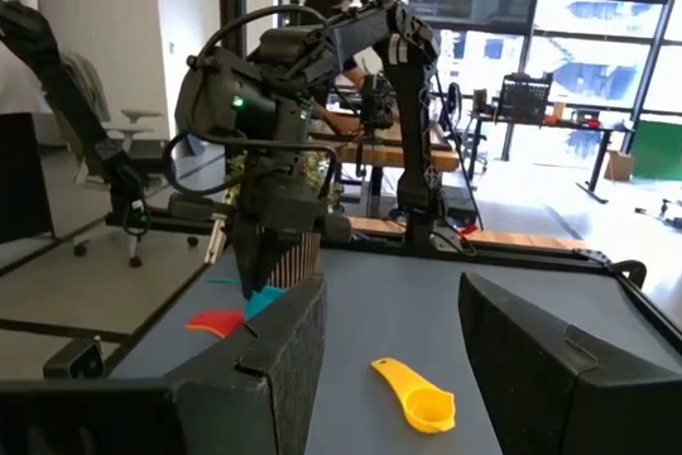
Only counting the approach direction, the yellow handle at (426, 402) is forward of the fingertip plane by 23.7 centimeters.
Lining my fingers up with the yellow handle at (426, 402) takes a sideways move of 5.3 centimeters right.
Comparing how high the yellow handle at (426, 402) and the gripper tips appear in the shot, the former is lower.
